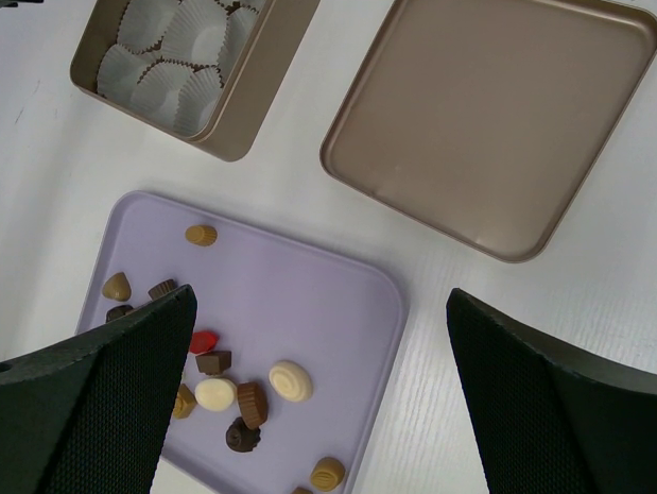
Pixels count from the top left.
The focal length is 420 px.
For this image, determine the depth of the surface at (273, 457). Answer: around 33.8 cm
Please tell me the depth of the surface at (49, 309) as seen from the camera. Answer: around 45.0 cm
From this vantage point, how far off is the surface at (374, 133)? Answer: around 33.8 cm
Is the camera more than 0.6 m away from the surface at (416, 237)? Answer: no
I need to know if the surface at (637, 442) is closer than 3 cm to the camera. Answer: no
